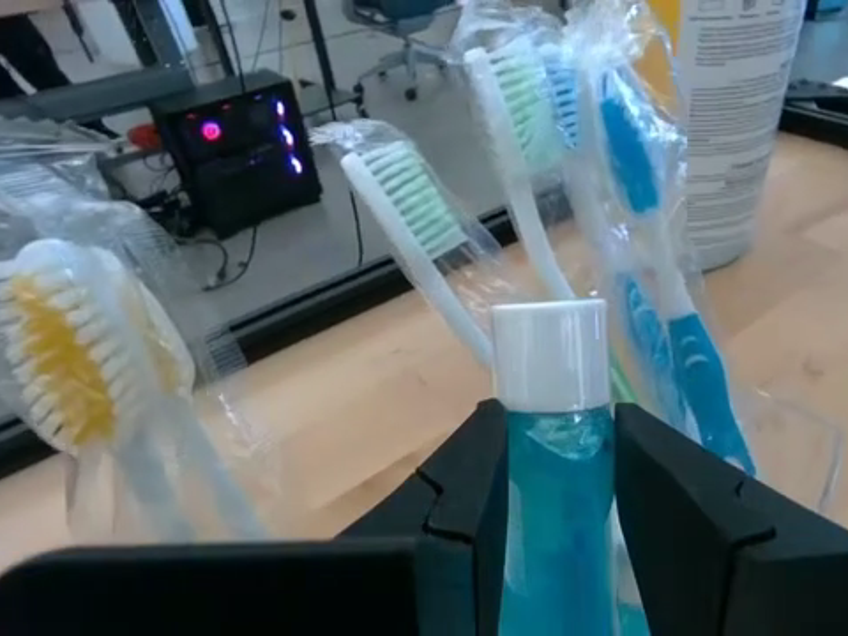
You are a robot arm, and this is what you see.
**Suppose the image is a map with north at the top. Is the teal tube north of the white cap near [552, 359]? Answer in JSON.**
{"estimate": "no"}

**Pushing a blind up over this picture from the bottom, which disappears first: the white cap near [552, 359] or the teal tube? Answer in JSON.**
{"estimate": "the teal tube"}

